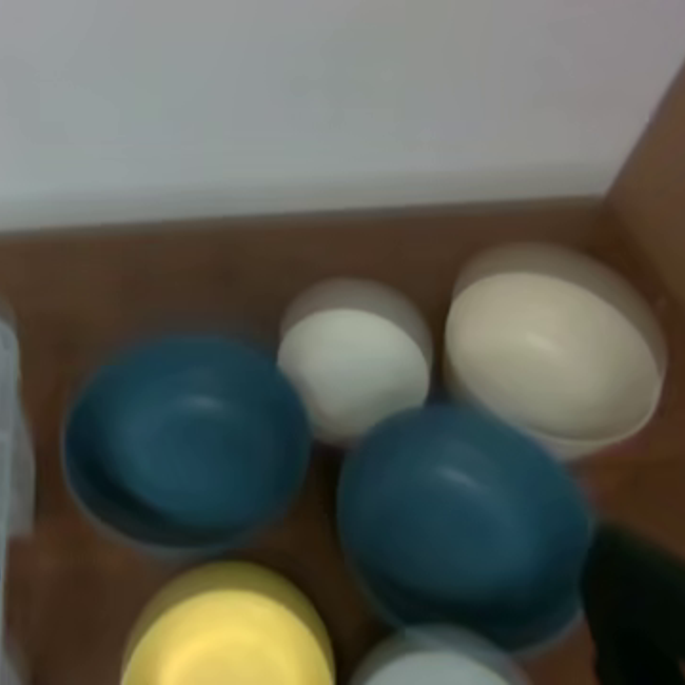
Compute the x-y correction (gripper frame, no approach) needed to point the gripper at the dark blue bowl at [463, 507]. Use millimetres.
Shift 134 mm right and 229 mm down.

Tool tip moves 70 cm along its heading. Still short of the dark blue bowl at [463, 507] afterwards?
no

